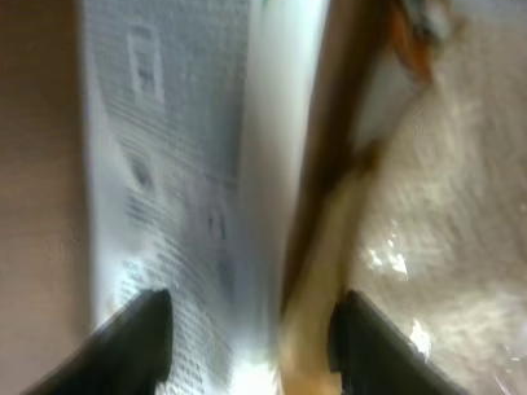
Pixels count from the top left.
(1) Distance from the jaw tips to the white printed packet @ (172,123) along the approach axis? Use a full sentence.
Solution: Projected onto the approach axis, the distance from the fingertips to the white printed packet @ (172,123) comes to 4.3 cm.
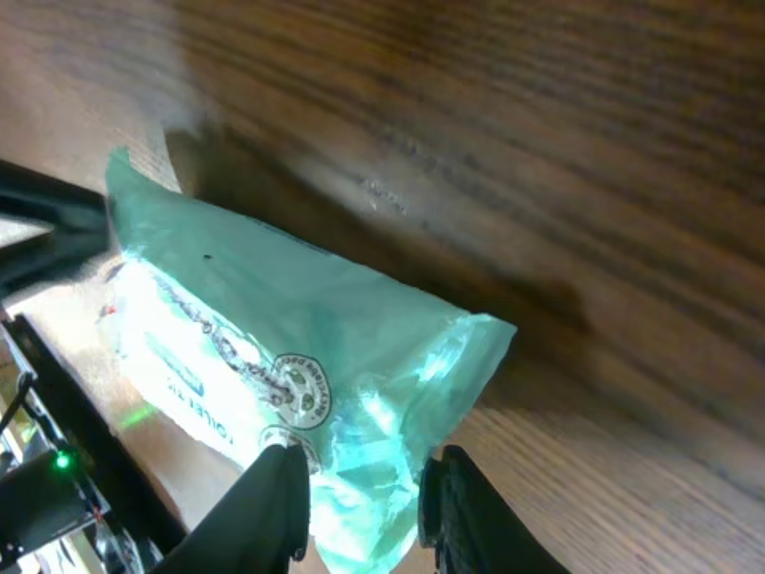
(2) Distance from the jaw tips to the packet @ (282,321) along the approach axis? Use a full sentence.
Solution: Projected onto the approach axis, the distance from the fingertips to the packet @ (282,321) comes to 2.0 cm.
